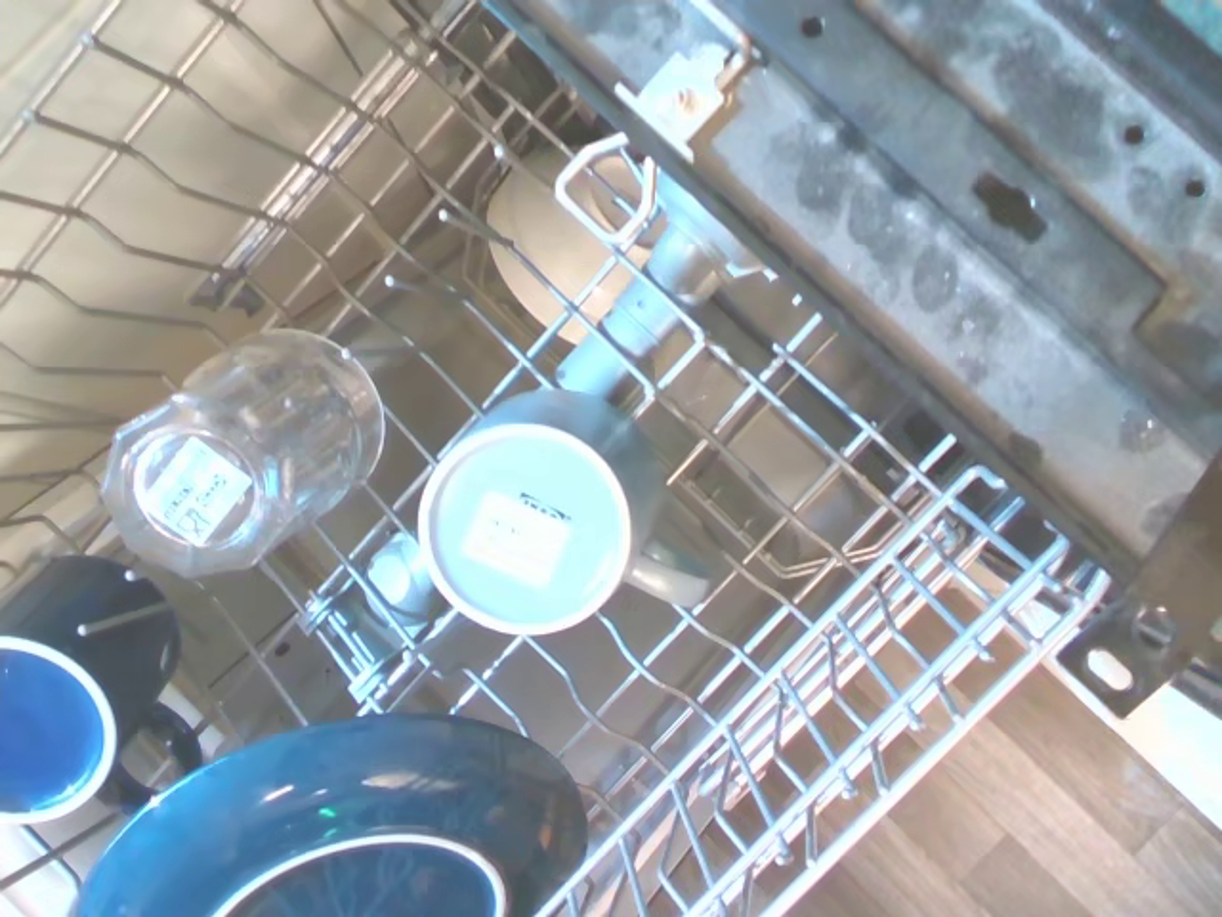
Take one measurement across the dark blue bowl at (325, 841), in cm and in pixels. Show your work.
True size ~ 17.9 cm
Edges: (136, 814), (583, 814)
Apparent size = 583 - 136 = 447 px
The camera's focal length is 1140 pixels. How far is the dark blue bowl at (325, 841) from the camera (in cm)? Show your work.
Distance = focal length * true size / apparent size = 1140 * 17.9 / 447 = 45.7 cm
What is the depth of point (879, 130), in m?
0.298
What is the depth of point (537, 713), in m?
0.555
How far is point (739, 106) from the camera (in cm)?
30.2
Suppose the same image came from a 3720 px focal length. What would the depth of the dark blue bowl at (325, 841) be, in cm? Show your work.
Distance = focal length * true size / apparent size = 3720 * 17.9 / 447 = 149.0 cm
